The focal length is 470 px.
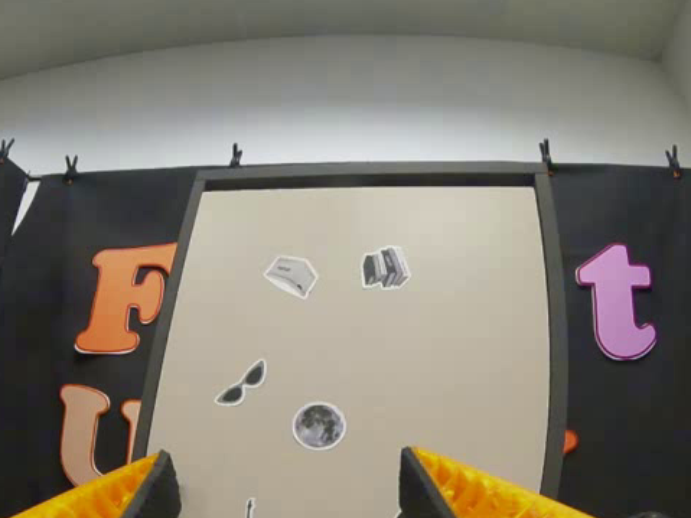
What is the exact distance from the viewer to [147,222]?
85.8 cm

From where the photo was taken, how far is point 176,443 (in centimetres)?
34.0

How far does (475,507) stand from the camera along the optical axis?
0.107 metres

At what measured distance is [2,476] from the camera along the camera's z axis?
0.650 m

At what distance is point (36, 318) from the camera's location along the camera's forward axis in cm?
76.4

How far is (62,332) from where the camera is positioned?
763mm

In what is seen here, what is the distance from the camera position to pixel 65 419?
2.306 ft
